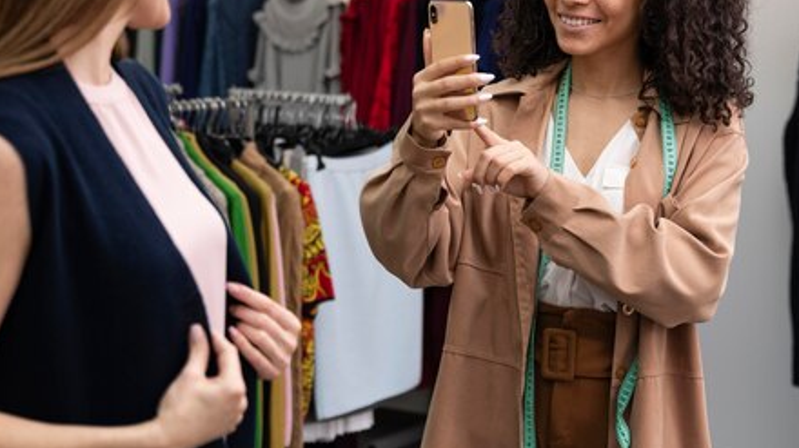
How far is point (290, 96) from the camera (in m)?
4.691
